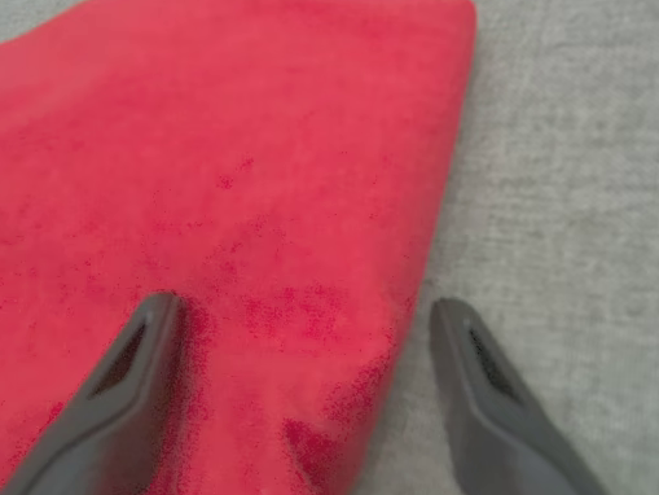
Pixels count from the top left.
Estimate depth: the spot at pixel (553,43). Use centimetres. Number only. 12.5
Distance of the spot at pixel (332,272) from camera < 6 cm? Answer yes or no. no
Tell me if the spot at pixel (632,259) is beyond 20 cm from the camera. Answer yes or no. no
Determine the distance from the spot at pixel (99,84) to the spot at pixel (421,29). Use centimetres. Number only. 6.5
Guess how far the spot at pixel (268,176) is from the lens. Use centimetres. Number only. 11.0
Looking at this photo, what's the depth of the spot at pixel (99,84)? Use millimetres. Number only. 128
